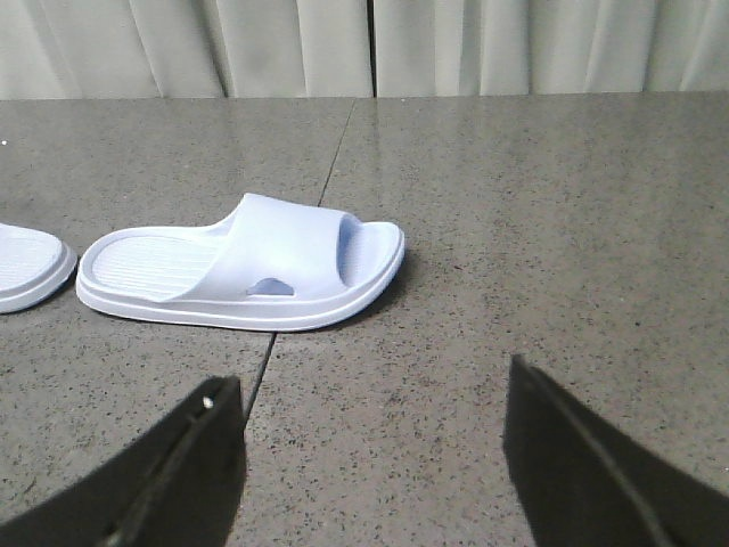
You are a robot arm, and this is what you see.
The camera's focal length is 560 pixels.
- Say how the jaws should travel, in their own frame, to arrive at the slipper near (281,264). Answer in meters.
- It's 0.058 m to the left, 0.063 m down and 0.251 m forward.
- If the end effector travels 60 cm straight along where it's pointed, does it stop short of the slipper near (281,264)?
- no
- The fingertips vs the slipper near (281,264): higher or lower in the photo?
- The fingertips are lower in the photo.
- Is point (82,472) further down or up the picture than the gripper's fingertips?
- Point (82,472) is further down in the picture.
